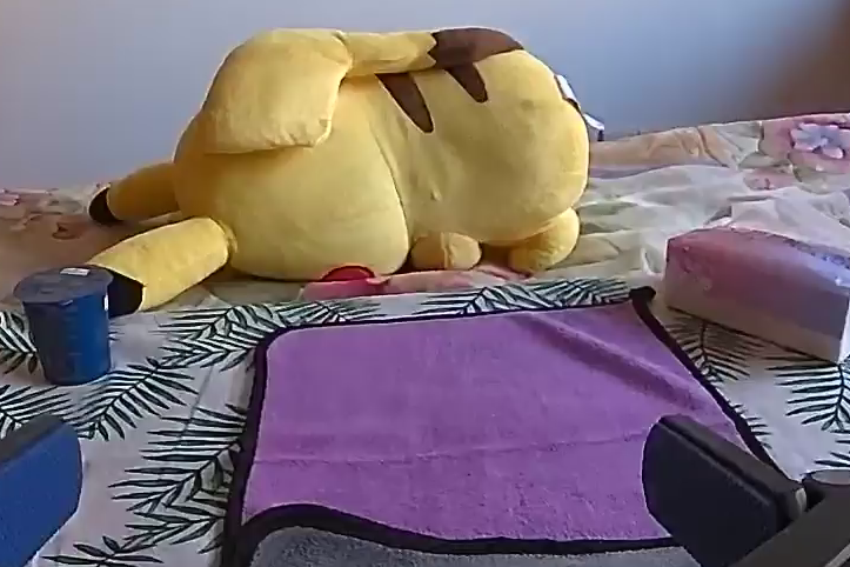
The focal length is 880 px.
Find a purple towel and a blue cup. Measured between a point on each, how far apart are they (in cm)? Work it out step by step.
Purple towel: pixel (479, 419), depth ≈ 49.2 cm
Blue cup: pixel (67, 325), depth ≈ 54.4 cm
Gap in the image plane ≈ 26.3 cm
Depth gap = 54.4 - 49.2 = 5.2 cm
Distance = √(gap in the image plane² + depth gap²) = √(26.3² + 5.2²) = 26.8 cm
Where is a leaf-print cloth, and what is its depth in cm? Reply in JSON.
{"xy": [149, 384], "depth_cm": 55.8}
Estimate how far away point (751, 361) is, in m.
0.543
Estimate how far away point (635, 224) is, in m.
0.869
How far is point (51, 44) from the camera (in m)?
1.717
